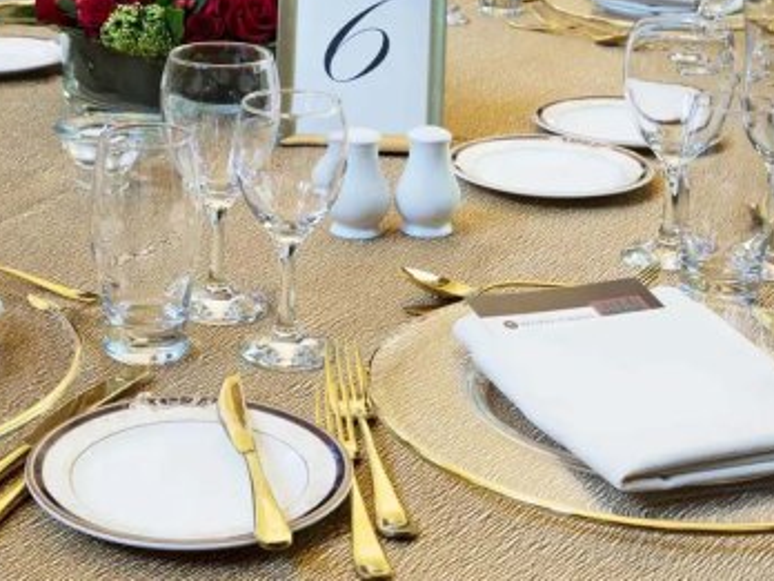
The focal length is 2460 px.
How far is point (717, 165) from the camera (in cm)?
167.6
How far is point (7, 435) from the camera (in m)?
1.408
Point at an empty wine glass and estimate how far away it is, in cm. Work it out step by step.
Position in the image: (212, 127)
Edges: (212, 43), (221, 323)
Apparent size = √((221 - 212)² + (323 - 43)²) = 280 px
Real size ≈ 17.9 cm
Distance from the camera = focal length × real size / apparent size = 2460 × 17.9 / 280 = 157.3 cm
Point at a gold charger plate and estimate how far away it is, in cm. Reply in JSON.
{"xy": [568, 488], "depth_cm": 134.9}
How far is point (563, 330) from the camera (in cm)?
148.6
